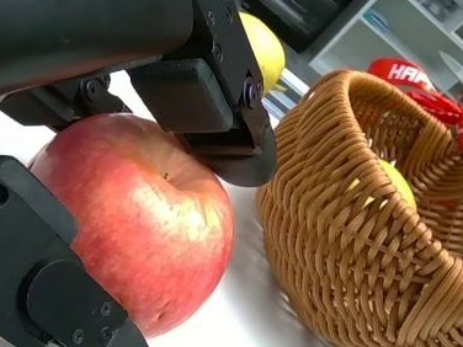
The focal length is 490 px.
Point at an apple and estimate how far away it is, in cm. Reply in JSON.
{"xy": [150, 208], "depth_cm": 13.6}
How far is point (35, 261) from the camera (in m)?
0.095
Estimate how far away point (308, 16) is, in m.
3.427
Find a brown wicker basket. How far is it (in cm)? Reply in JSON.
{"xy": [435, 295], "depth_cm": 17.1}
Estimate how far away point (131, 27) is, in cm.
8.2
